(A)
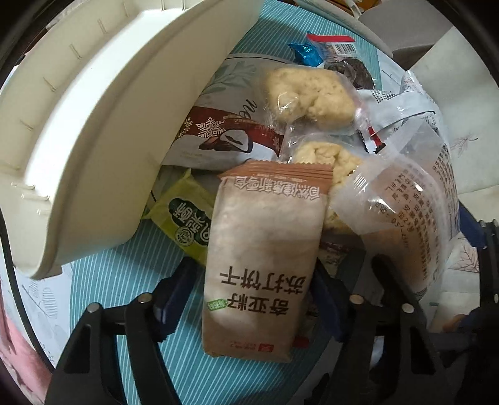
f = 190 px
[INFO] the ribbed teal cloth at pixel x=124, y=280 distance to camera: 0.114 meters.
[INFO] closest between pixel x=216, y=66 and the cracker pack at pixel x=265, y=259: The cracker pack at pixel x=265, y=259.
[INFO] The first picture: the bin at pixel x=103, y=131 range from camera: 0.053 meters.
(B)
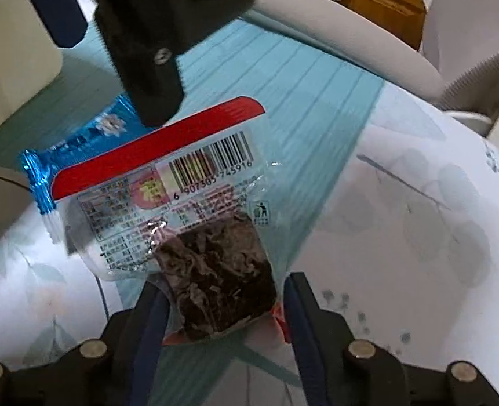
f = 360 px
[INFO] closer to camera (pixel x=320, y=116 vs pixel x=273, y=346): Pixel x=273, y=346.
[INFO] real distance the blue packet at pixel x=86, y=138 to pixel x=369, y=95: 0.187 meters.
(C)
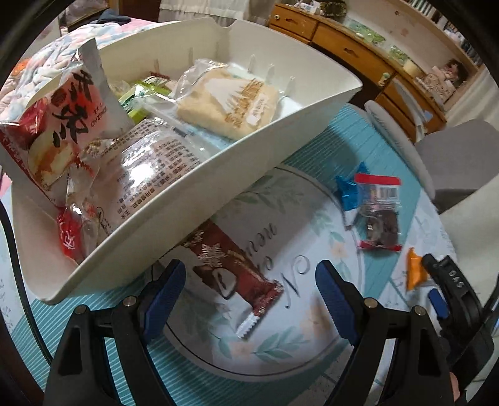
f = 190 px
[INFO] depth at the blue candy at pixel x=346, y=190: 0.152 meters.
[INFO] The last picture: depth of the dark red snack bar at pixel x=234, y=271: 0.133 meters.
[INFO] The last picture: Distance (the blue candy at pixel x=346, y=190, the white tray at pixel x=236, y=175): 0.101 meters.
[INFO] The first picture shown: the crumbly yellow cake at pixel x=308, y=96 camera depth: 0.117 meters.
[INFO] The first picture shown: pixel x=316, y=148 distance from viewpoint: 0.111 meters.
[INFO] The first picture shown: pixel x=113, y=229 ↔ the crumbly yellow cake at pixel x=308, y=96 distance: 0.154 meters.
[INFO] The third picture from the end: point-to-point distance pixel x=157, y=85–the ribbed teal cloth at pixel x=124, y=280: 0.130 meters.
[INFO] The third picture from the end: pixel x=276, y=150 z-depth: 0.133 meters.
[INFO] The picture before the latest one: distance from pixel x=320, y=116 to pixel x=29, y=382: 0.203 meters.
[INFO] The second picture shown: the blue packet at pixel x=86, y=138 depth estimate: 0.150 meters.
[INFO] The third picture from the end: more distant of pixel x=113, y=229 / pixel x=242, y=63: Pixel x=242, y=63.
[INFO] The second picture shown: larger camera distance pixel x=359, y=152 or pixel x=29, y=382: Pixel x=359, y=152.
